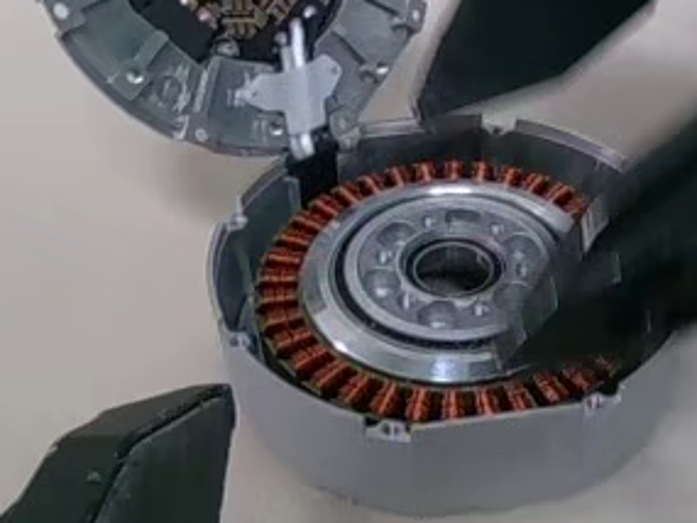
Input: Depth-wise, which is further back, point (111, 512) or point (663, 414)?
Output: point (663, 414)
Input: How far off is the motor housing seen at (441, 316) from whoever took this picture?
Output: 157 mm
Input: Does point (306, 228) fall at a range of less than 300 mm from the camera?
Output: yes
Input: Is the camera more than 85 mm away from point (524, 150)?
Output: yes
